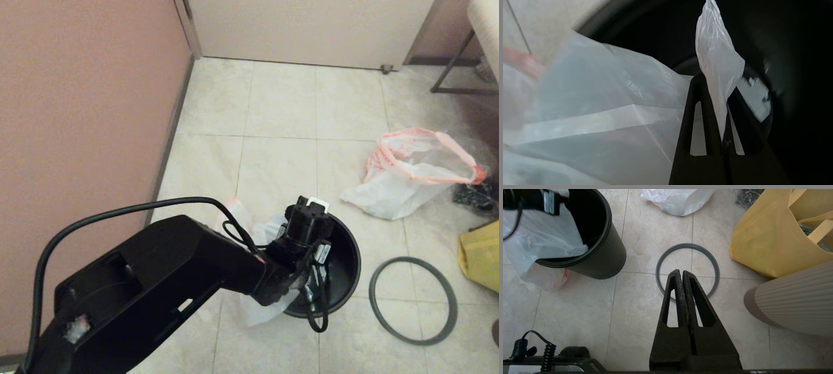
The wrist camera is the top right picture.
the spot at (539, 23) depth ... 39.5 centimetres
the spot at (514, 1) depth ... 39.5 centimetres
the spot at (572, 160) depth ... 22.5 centimetres
the spot at (533, 59) depth ... 40.3 centimetres
the spot at (549, 20) depth ... 39.4 centimetres
